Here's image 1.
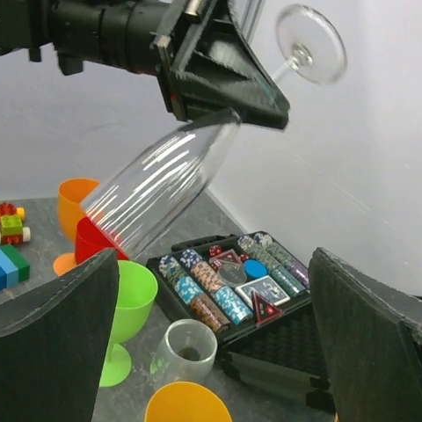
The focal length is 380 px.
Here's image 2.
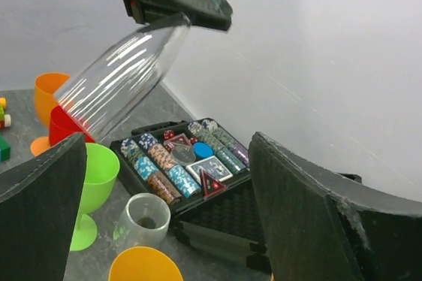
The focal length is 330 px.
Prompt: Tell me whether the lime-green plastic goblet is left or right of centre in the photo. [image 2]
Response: left

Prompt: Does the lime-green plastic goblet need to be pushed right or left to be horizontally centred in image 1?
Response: right

